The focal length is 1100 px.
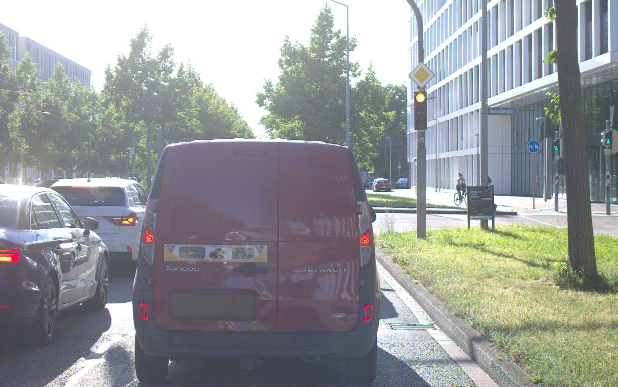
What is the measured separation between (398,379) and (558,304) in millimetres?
3904

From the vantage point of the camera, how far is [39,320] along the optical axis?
9.29 meters

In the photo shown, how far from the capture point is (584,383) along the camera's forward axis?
7.44 m

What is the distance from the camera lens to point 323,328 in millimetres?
7487

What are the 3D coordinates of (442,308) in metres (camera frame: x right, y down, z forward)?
(1.48, 1.29, 12.07)

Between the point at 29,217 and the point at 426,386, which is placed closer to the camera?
the point at 426,386

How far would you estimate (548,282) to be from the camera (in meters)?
14.7

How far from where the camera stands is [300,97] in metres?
66.3

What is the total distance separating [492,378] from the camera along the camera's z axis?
338 inches

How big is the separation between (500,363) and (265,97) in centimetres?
6188

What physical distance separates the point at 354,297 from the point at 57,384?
90.3 inches

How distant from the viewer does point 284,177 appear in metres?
7.53

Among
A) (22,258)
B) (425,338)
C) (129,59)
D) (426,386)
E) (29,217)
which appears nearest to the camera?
(426,386)

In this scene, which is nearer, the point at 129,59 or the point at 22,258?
the point at 22,258

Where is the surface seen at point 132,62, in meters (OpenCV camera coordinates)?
(-10.92, -7.90, 69.14)

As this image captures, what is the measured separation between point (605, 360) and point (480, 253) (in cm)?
1107

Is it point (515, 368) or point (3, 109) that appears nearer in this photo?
point (515, 368)

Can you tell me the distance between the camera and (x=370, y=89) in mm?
66185

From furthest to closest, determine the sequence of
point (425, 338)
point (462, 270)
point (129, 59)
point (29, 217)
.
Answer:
point (129, 59) → point (462, 270) → point (425, 338) → point (29, 217)

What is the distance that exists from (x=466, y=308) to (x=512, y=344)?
2.40 m

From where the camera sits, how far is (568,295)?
12.6 metres

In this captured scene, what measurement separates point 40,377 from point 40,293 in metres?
1.07

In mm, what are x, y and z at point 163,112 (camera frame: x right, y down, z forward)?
(-8850, -4748, 68104)
